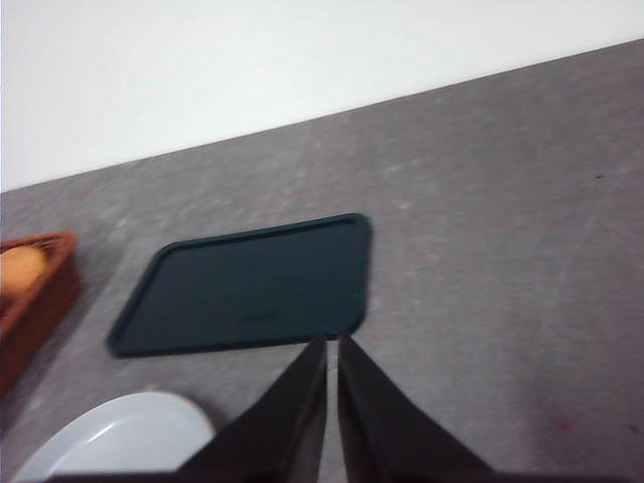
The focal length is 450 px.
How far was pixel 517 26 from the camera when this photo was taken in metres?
0.609

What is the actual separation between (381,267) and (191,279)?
21.1 cm

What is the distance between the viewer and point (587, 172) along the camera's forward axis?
1.438 ft

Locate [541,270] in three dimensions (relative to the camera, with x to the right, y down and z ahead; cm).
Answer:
(17.1, 2.4, 36.8)

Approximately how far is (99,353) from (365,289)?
0.274 metres

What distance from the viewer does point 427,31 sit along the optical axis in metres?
0.628

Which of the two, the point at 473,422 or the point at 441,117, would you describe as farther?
the point at 441,117

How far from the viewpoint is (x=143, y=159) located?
2.646 feet

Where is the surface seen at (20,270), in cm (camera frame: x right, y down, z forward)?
(-33.7, 3.3, 49.7)

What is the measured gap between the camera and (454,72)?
658mm

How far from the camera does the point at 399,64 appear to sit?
0.661 meters

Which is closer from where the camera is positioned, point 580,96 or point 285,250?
point 285,250

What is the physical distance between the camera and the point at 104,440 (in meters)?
0.365

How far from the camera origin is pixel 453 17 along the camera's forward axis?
61.3 centimetres

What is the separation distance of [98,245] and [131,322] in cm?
20.0

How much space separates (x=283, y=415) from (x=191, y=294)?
0.417 meters

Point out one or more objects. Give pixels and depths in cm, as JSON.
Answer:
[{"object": "grey plate", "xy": [116, 439], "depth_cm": 36.2}, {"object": "dark tray", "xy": [247, 287], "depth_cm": 45.6}]

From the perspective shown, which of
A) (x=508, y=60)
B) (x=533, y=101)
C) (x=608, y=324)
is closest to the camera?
(x=608, y=324)
